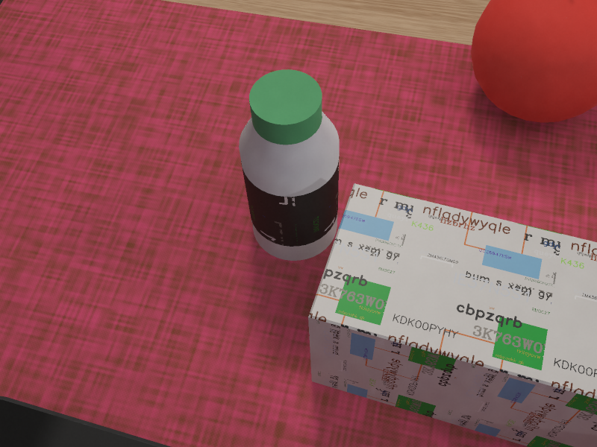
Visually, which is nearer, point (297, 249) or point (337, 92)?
point (297, 249)

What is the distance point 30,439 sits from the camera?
31.0 cm

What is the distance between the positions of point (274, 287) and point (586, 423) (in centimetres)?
15.6

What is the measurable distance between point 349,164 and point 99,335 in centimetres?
16.1

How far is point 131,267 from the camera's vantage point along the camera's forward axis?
363 mm

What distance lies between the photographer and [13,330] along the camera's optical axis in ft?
1.14

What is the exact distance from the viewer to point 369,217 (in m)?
0.29

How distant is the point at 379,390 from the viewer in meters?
0.31

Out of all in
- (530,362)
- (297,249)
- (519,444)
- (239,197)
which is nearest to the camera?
(530,362)

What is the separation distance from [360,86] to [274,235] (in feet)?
0.42

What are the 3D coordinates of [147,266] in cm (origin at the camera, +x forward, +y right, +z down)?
(36.3, -7.8, 2.2)

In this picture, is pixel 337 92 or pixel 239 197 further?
pixel 337 92

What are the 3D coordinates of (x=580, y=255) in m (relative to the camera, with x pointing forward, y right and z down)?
(0.273, 0.110, 0.013)

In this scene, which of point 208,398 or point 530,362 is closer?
point 530,362

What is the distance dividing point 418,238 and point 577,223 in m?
0.13

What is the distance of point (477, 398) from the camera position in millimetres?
280

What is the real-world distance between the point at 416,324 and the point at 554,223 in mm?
145

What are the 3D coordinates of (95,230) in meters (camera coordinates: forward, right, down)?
(0.376, -0.108, 0.004)

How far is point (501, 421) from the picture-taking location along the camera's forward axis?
29.2 centimetres

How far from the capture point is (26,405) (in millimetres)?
319

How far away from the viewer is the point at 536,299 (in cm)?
26.4

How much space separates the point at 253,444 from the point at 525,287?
5.44 inches

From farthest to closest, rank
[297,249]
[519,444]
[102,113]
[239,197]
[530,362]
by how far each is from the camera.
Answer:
1. [102,113]
2. [239,197]
3. [297,249]
4. [519,444]
5. [530,362]
